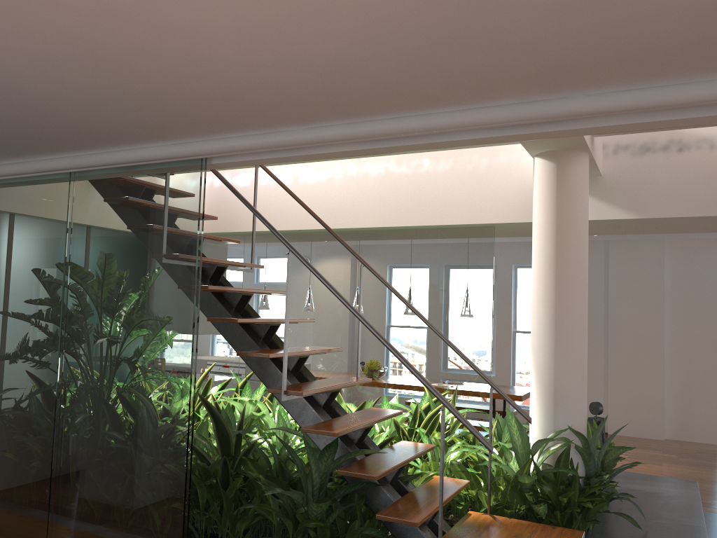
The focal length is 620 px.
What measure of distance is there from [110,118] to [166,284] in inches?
32.9

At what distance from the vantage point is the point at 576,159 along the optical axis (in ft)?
12.1

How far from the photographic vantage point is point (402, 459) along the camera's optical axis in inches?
121

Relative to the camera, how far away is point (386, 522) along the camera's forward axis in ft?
9.73

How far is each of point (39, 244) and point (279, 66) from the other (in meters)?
2.20

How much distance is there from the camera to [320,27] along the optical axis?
170 centimetres

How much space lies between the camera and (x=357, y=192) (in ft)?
17.2

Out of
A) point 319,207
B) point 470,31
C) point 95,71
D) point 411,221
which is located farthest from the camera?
point 319,207

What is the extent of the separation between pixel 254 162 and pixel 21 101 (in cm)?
100

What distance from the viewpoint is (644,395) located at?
8.30 meters

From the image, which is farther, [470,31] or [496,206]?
[496,206]

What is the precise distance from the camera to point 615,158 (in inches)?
171

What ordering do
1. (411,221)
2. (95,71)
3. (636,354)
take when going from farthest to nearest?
1. (636,354)
2. (411,221)
3. (95,71)

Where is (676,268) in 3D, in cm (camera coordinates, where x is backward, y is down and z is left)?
(-836, 0, -428)

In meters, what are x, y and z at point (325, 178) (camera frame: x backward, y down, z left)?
(-5.39, -0.79, 0.29)

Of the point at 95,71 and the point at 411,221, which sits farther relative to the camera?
the point at 411,221

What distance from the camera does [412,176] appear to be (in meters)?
5.02

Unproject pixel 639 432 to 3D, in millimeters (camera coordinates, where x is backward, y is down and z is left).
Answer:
(-8298, 2185, -3757)

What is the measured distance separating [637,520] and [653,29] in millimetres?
3128

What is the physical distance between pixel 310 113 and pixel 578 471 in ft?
8.45

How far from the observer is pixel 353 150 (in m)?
2.71

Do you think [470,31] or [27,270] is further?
[27,270]

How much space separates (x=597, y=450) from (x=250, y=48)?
3.30 metres
